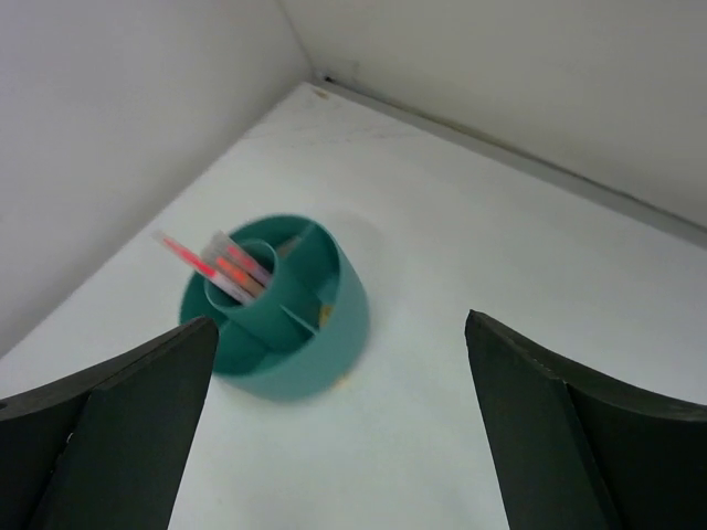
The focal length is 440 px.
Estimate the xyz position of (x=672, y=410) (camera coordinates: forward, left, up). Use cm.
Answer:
(6.6, -4.8, -2.2)

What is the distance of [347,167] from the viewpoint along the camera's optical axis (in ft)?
1.74

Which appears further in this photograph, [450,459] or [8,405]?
[450,459]

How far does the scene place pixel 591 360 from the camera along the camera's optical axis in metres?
0.33

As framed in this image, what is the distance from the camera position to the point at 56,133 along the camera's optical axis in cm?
51.3

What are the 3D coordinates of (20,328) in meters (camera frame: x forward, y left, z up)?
(0.590, 0.458, -0.083)

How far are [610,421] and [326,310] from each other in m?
0.34

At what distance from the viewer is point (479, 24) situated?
38.1cm

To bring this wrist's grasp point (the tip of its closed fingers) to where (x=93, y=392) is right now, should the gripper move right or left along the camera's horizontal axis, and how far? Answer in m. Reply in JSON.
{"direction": "left", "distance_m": 0.046}

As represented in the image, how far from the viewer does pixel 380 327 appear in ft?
1.32

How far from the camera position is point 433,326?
386 mm

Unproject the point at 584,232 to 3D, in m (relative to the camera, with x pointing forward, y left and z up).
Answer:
(0.384, -0.203, 0.032)

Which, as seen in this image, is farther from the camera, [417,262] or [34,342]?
[34,342]

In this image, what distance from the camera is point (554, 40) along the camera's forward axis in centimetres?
33.8

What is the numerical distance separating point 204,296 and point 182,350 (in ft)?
0.87

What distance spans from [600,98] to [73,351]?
615 millimetres

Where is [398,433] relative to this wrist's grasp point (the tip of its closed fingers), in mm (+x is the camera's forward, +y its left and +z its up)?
(200, -39, -113)

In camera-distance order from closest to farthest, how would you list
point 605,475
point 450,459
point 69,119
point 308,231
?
point 605,475 < point 450,459 < point 308,231 < point 69,119

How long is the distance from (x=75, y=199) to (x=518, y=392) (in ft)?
2.03

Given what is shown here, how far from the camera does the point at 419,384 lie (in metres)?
0.36

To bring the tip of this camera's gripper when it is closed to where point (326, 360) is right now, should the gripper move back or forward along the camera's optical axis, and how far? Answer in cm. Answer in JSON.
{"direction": "forward", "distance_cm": 19.8}

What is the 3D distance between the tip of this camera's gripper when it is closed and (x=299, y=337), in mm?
226

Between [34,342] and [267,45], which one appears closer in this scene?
[34,342]

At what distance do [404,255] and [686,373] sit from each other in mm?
242

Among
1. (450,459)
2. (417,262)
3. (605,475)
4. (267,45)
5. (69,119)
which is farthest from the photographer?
(267,45)

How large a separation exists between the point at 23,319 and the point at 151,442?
63.3 cm

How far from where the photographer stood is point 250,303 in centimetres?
31.7
